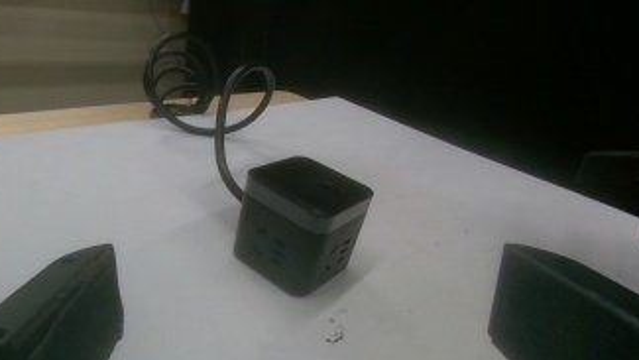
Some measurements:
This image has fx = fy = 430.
| the cube grasp width | 7.3cm. |
| the cube camera depth | 22.5cm. |
